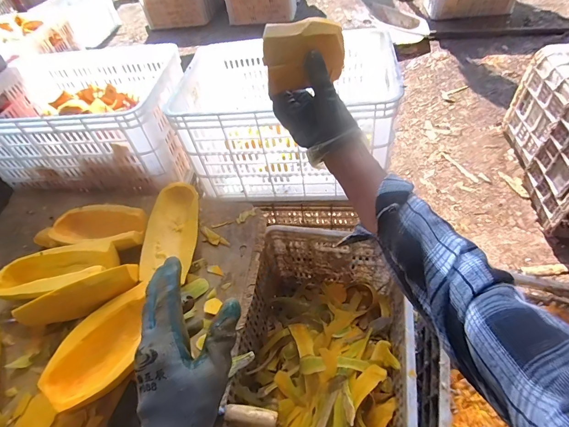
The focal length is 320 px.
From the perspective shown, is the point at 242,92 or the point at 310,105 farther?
the point at 242,92

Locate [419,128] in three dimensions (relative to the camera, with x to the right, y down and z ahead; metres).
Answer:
(0.623, -0.391, 1.483)

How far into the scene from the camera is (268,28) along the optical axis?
1.365 ft

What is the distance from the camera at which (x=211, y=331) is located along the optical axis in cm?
28.2

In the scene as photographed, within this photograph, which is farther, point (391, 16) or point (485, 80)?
point (391, 16)

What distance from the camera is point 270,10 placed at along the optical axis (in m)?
2.424

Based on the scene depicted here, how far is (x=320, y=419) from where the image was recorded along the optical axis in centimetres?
61.0

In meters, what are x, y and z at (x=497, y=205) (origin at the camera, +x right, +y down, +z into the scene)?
(0.759, -0.029, 1.142)

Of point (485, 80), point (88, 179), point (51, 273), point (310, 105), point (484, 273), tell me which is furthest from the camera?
point (485, 80)

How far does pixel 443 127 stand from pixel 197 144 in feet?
3.913

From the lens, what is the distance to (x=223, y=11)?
8.198 ft

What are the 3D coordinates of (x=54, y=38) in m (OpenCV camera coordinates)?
(-0.898, -0.682, 1.252)

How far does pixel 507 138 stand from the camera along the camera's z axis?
1.371 m

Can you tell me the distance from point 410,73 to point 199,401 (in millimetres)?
1986

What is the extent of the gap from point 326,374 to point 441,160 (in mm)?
1042

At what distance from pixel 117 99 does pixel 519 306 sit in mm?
1066

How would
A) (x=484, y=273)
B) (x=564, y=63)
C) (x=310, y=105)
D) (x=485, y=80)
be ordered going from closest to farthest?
(x=484, y=273) → (x=310, y=105) → (x=564, y=63) → (x=485, y=80)

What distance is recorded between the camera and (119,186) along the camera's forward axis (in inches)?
34.61

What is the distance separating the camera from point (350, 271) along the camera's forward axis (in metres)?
0.866

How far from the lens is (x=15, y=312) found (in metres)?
0.568

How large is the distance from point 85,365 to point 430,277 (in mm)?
559

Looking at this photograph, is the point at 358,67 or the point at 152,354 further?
the point at 358,67

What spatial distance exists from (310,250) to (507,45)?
6.810 feet
